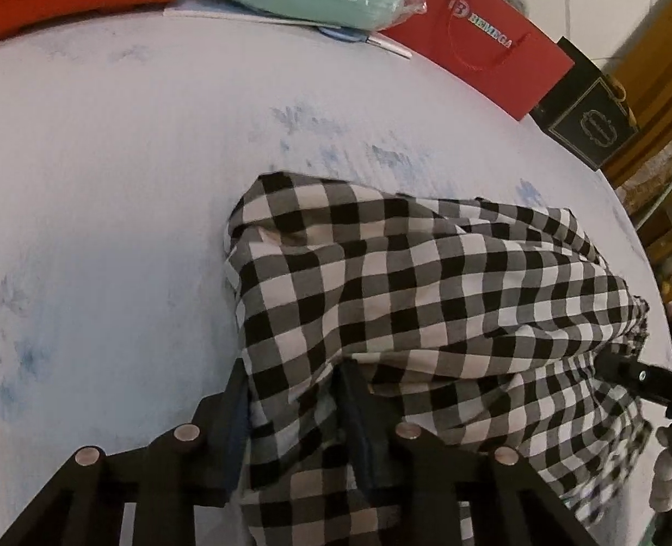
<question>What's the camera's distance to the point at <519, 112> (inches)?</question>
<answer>16</answer>
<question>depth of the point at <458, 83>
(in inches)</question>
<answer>13</answer>
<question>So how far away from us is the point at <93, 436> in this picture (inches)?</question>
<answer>3</answer>
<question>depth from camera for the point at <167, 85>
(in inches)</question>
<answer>6</answer>
